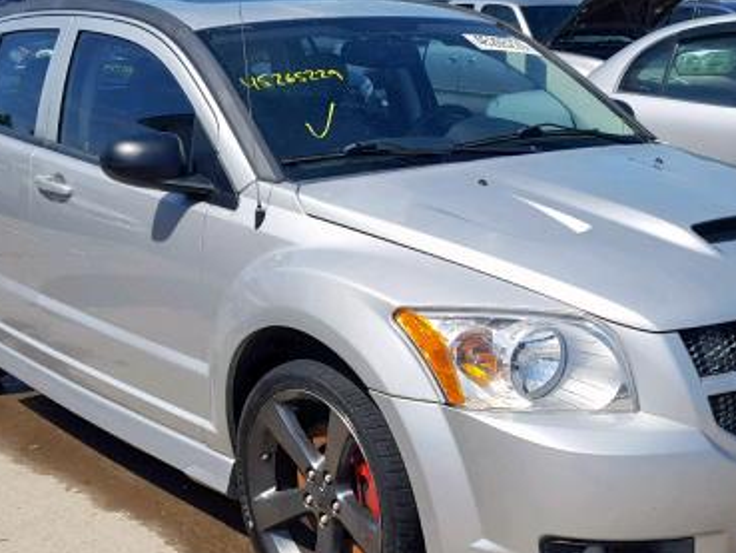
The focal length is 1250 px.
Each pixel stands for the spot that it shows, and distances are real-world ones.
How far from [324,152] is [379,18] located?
0.87 meters

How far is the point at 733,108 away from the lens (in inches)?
264

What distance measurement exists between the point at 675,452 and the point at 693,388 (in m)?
0.15

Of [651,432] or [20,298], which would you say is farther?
[20,298]

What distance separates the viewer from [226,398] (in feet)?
12.0

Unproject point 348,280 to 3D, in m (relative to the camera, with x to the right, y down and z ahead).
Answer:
(-0.05, 0.01, 3.15)

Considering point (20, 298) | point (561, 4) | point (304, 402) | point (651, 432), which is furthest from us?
point (561, 4)

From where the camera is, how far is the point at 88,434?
17.0 ft

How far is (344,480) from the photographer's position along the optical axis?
328 centimetres

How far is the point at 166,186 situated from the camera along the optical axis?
3796 mm

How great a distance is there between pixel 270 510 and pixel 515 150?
1.32 metres

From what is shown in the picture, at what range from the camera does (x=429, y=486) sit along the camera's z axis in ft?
9.64

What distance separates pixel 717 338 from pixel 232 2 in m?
2.32

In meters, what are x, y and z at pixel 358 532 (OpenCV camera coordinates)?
(-0.02, 0.65, 3.22)

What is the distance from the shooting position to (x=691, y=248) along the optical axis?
3124mm

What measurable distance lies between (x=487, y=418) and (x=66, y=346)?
84.9 inches

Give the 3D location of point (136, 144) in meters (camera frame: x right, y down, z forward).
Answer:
(-0.67, -0.38, 3.65)

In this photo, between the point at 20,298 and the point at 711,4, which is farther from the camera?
the point at 711,4

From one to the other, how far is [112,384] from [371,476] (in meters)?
1.44

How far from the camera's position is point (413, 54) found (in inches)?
168

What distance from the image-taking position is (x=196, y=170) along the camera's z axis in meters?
3.80

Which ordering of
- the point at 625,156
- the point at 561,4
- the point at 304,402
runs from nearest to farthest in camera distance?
the point at 304,402
the point at 625,156
the point at 561,4

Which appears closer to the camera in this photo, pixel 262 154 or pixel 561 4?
pixel 262 154
